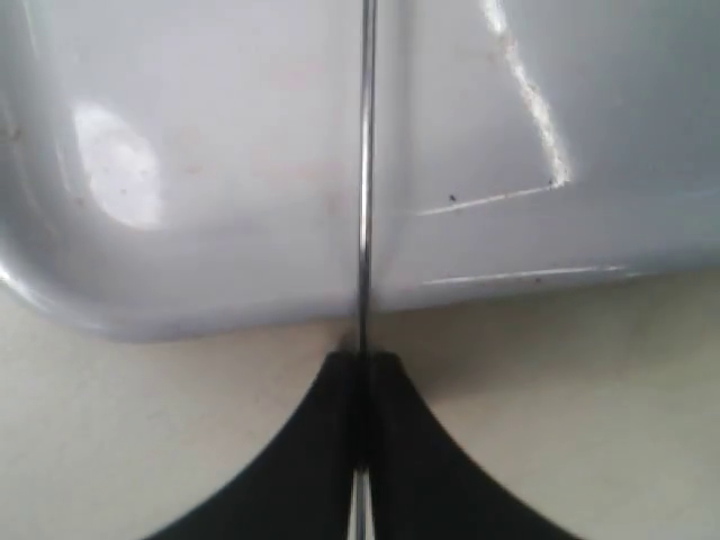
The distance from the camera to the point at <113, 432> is 0.122 m.
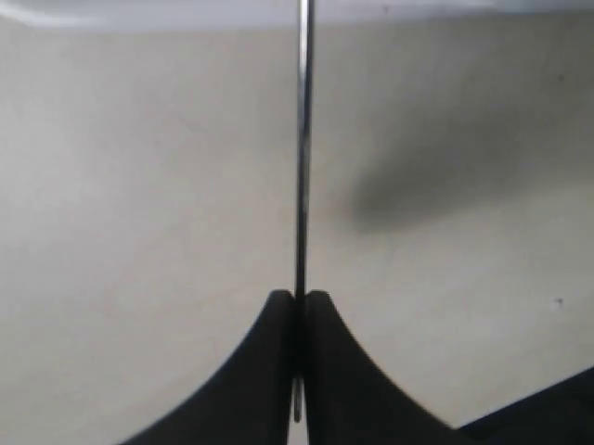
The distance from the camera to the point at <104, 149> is 0.132 m.
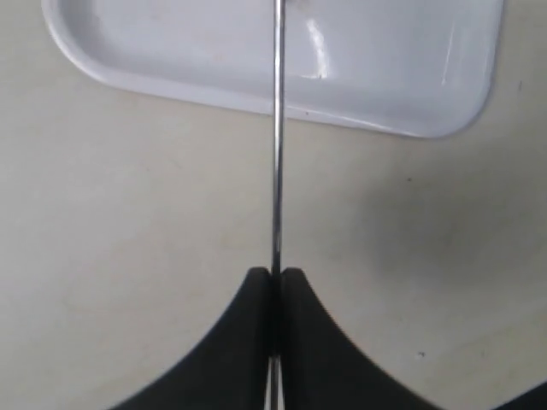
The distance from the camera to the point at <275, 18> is 0.187 m.
